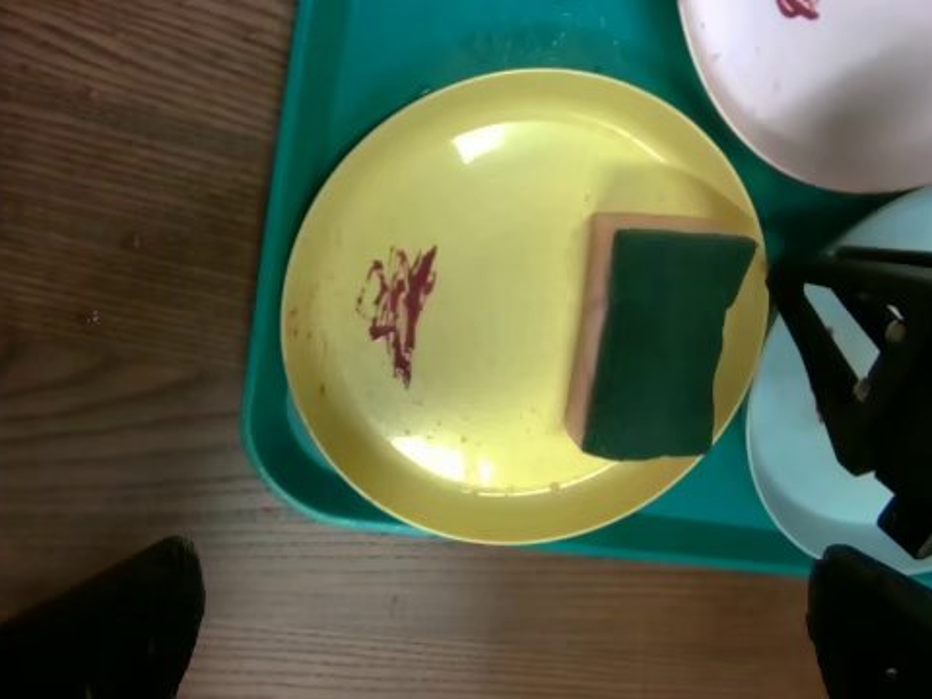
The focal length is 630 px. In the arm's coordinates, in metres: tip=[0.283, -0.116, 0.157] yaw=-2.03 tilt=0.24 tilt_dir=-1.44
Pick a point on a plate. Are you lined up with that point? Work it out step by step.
Plate: pixel (433, 280)
Spot straight below the gripper: (423, 306)
Error right in the image: about 0.005 m
Error up in the image: about 0.010 m
Image right, in the arm's axes = (cos(yaw), sin(yaw)) = (cos(-2.03), sin(-2.03)) = (-0.443, -0.896)
Image up, in the arm's axes = (-sin(yaw), cos(yaw)) = (0.896, -0.443)
Move = error right * image right + error up * image up = 0.005 * (-0.443, -0.896) + 0.010 * (0.896, -0.443) = (0.007, -0.009) m
Goal = tip + move = (0.283, -0.116) + (0.007, -0.009) = (0.290, -0.125) m
Distance to move = sqrt(0.007^2 + (-0.009)^2) = 0.011 m
Lined up (within 0.02 m)? 0.011 < 0.02, so yes
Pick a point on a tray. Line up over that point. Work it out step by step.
Tray: pixel (381, 49)
Spot straight below the gripper: (423, 306)
Error right in the image: about -0.011 m
Error up in the image: about 0.092 m
Image right, in the arm's axes = (cos(yaw), sin(yaw)) = (cos(-2.03), sin(-2.03)) = (-0.443, -0.896)
Image up, in the arm's axes = (-sin(yaw), cos(yaw)) = (0.896, -0.443)
Move = error right * image right + error up * image up = -0.011 * (-0.443, -0.896) + 0.092 * (0.896, -0.443) = (0.087, -0.031) m
Goal = tip + move = (0.283, -0.116) + (0.087, -0.031) = (0.370, -0.147) m
Distance to move = sqrt(0.087^2 + (-0.031)^2) = 0.092 m
Lined up to begin with (within 0.02 m)? 0.092 >= 0.02, so no
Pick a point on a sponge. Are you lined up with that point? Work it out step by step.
Sponge: pixel (666, 265)
Spot straight below the gripper: (423, 306)
Error right in the image: about 0.085 m
Error up in the image: about 0.020 m
Image right, in the arm's axes = (cos(yaw), sin(yaw)) = (cos(-2.03), sin(-2.03)) = (-0.443, -0.896)
Image up, in the arm's axes = (-sin(yaw), cos(yaw)) = (0.896, -0.443)
Move = error right * image right + error up * image up = 0.085 * (-0.443, -0.896) + 0.020 * (0.896, -0.443) = (-0.020, -0.085) m
Goal = tip + move = (0.283, -0.116) + (-0.020, -0.085) = (0.263, -0.201) m
Distance to move = sqrt((-0.020)^2 + (-0.085)^2) = 0.087 m
Lined up (within 0.02 m)? 0.087 >= 0.02, so no
